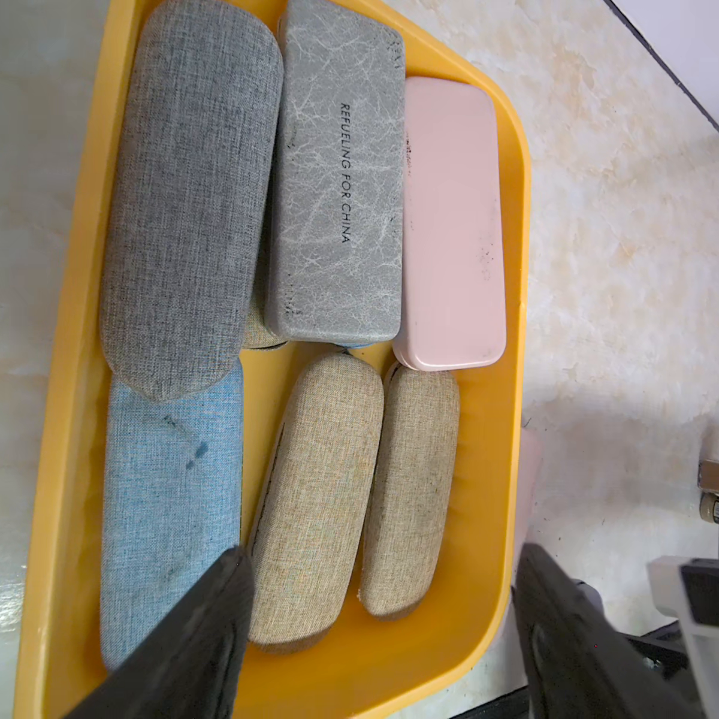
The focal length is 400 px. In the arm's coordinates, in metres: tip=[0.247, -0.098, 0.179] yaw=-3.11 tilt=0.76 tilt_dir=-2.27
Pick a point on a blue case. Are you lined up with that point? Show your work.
Blue case: at (169, 498)
Spot straight below the gripper: (241, 470)
Offset right in the image ≈ -0.032 m
Offset up in the image ≈ -0.008 m
Image right, in the arm's axes = (cos(yaw), sin(yaw)) = (cos(-3.11), sin(-3.11)) = (-1.000, -0.032)
Image up, in the arm's axes = (-sin(yaw), cos(yaw)) = (0.032, -1.000)
Move = offset right · image right + offset up · image up = -0.032 · (-1.000, -0.032) + (-0.008) · (0.032, -1.000) = (0.032, 0.009) m
Target = tip + move = (0.247, -0.098) + (0.032, 0.009) = (0.279, -0.089) m
Length of the move = √(0.032² + 0.009²) = 0.033 m
Lined up (within 0.02 m)? 0.033 ≥ 0.02, so no
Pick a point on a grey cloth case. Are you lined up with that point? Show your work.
Grey cloth case: at (190, 198)
Spot straight below the gripper: (241, 470)
Offset right in the image ≈ -0.033 m
Offset up in the image ≈ 0.110 m
Image right, in the arm's axes = (cos(yaw), sin(yaw)) = (cos(-3.11), sin(-3.11)) = (-1.000, -0.032)
Image up, in the arm's axes = (-sin(yaw), cos(yaw)) = (0.032, -1.000)
Move = offset right · image right + offset up · image up = -0.033 · (-1.000, -0.032) + 0.110 · (0.032, -1.000) = (0.037, -0.109) m
Target = tip + move = (0.247, -0.098) + (0.037, -0.109) = (0.284, -0.207) m
Length of the move = √(0.037² + (-0.109)²) = 0.115 m
Lined up (within 0.02 m)? 0.115 ≥ 0.02, so no
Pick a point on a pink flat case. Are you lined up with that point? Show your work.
Pink flat case: at (452, 224)
Spot straight below the gripper: (241, 470)
Offset right in the image ≈ 0.110 m
Offset up in the image ≈ 0.128 m
Image right, in the arm's axes = (cos(yaw), sin(yaw)) = (cos(-3.11), sin(-3.11)) = (-1.000, -0.032)
Image up, in the arm's axes = (-sin(yaw), cos(yaw)) = (0.032, -1.000)
Move = offset right · image right + offset up · image up = 0.110 · (-1.000, -0.032) + 0.128 · (0.032, -1.000) = (-0.106, -0.132) m
Target = tip + move = (0.247, -0.098) + (-0.106, -0.132) = (0.141, -0.230) m
Length of the move = √((-0.106)² + (-0.132)²) = 0.169 m
Lined up (within 0.02 m)? 0.169 ≥ 0.02, so no
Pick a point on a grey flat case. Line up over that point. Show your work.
Grey flat case: at (336, 174)
Spot straight below the gripper: (241, 470)
Offset right in the image ≈ 0.033 m
Offset up in the image ≈ 0.137 m
Image right, in the arm's axes = (cos(yaw), sin(yaw)) = (cos(-3.11), sin(-3.11)) = (-1.000, -0.032)
Image up, in the arm's axes = (-sin(yaw), cos(yaw)) = (0.032, -1.000)
Move = offset right · image right + offset up · image up = 0.033 · (-1.000, -0.032) + 0.137 · (0.032, -1.000) = (-0.029, -0.138) m
Target = tip + move = (0.247, -0.098) + (-0.029, -0.138) = (0.218, -0.236) m
Length of the move = √((-0.029)² + (-0.138)²) = 0.141 m
Lined up before the move (within 0.02 m)? 0.141 ≥ 0.02, so no
